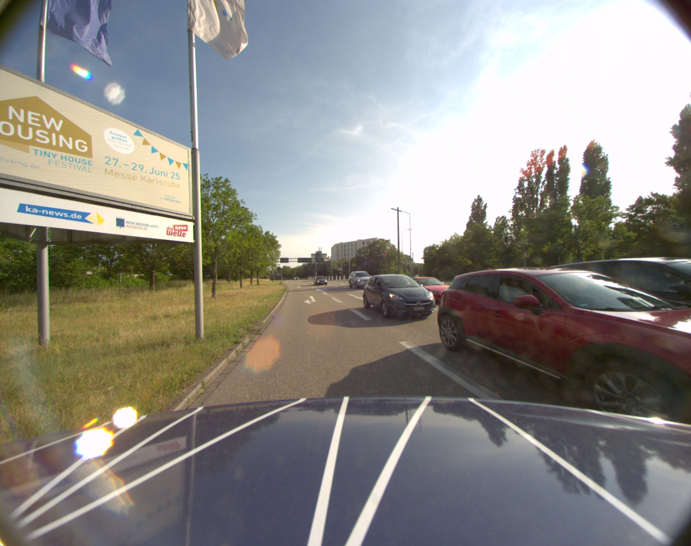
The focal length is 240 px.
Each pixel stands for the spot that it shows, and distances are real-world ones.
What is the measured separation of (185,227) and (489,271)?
45.2 m

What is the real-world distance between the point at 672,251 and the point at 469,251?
2746cm

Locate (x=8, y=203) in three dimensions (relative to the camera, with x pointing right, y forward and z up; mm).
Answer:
(-4496, 3226, 961)

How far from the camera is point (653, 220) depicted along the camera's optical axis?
117 ft

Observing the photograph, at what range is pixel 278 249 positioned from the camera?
4072 cm

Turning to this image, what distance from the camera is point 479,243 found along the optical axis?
42888mm

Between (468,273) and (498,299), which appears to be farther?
(468,273)

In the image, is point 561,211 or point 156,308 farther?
point 561,211

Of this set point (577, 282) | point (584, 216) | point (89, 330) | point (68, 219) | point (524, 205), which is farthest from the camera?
point (524, 205)

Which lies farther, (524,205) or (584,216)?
(524,205)

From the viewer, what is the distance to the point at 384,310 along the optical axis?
325 inches

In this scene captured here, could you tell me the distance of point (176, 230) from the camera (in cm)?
512

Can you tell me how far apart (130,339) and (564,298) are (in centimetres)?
956

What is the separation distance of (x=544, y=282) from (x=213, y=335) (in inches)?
278

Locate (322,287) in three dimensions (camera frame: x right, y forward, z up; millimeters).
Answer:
(-3217, 31744, -1505)

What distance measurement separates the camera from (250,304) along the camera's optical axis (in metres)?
14.2

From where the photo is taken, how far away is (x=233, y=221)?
1944cm

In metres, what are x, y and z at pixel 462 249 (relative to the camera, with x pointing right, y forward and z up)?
(23.54, 49.50, 5.29)

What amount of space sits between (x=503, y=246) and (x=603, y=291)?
140 ft

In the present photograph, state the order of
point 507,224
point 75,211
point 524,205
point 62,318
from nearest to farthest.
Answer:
point 75,211 → point 62,318 → point 507,224 → point 524,205

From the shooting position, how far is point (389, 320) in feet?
26.5

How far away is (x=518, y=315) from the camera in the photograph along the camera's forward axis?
2.88 meters

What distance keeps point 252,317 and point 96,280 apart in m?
36.5
